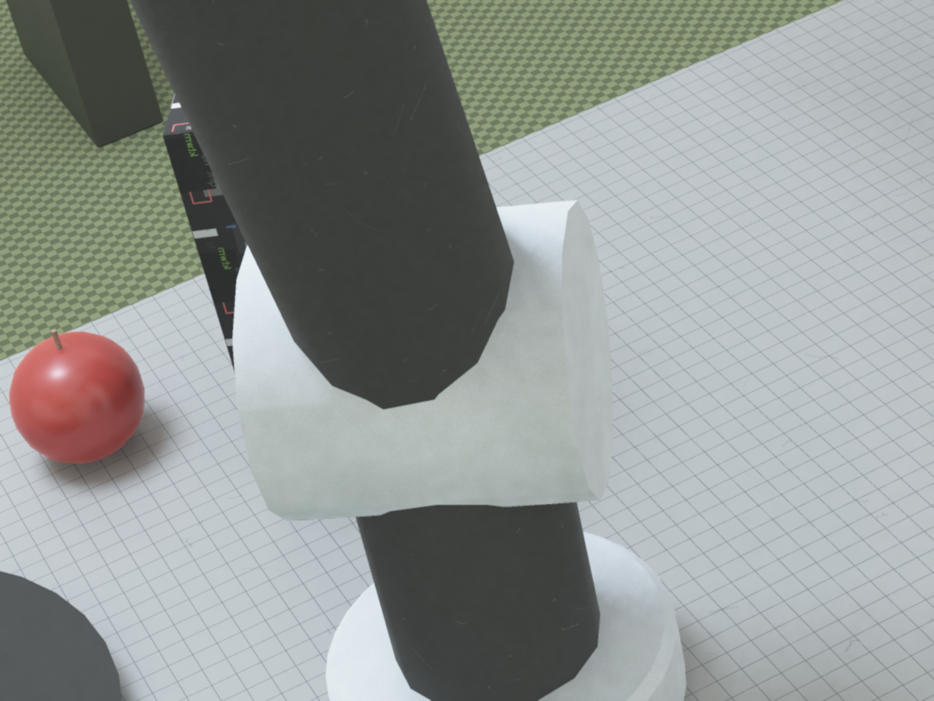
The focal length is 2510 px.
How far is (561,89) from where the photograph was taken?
267.7 cm

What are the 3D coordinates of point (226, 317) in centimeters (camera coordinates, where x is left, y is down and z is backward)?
(10.1, -1.4, -105.1)

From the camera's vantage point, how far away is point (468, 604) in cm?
88.5

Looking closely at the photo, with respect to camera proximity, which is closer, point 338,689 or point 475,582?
point 475,582

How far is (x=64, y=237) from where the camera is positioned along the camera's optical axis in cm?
262.5

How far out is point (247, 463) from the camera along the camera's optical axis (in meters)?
1.12

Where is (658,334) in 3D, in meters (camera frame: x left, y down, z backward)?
(-0.087, -0.007, -1.139)

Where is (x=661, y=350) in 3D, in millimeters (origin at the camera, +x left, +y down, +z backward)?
(-88, 0, -1129)

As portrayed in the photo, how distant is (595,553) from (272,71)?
346mm

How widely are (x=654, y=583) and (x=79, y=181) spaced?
184.3cm

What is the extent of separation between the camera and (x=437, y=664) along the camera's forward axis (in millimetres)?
909

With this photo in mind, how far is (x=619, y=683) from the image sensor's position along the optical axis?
0.92 m

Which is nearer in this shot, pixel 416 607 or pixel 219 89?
pixel 219 89

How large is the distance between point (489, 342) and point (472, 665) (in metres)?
0.15

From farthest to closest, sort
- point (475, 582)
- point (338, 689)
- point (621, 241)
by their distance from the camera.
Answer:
point (621, 241) > point (338, 689) > point (475, 582)

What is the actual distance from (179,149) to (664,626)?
271mm

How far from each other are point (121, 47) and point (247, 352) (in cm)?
192.9

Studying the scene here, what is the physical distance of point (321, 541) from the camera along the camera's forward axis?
42.00 inches

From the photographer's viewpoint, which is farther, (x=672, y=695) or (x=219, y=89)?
(x=672, y=695)

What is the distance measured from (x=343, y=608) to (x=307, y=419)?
0.711 feet

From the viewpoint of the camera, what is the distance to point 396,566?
2.910ft

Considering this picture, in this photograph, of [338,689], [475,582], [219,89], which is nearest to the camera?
[219,89]

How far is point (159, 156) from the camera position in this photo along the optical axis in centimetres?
272.2
